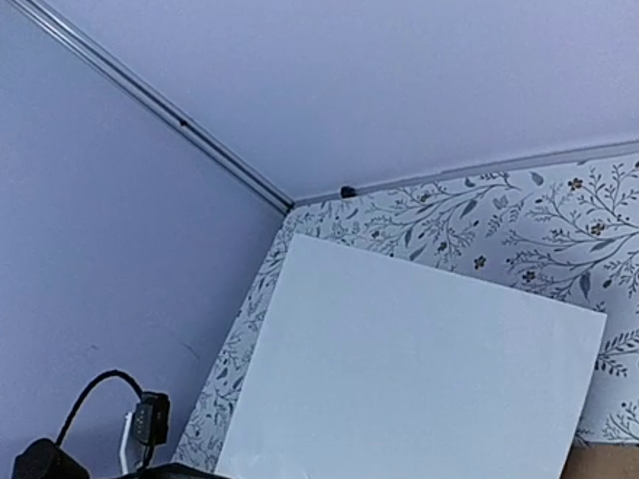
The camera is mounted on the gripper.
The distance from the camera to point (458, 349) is 37.7 centimeters.
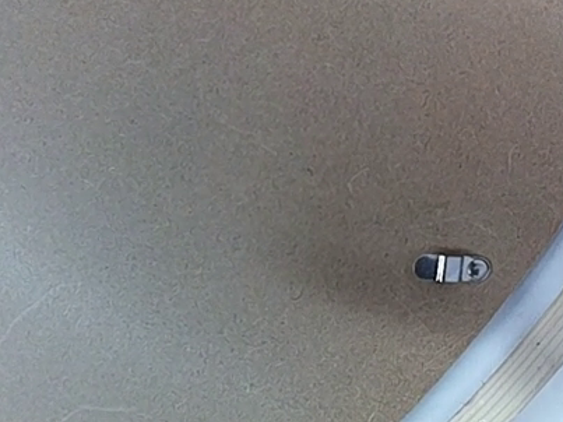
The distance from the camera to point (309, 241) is 14.0 centimeters.
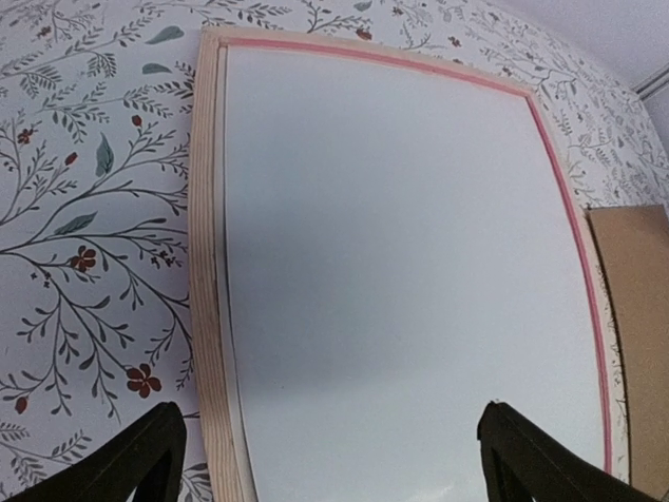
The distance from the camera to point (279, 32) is 24.9 centimeters.
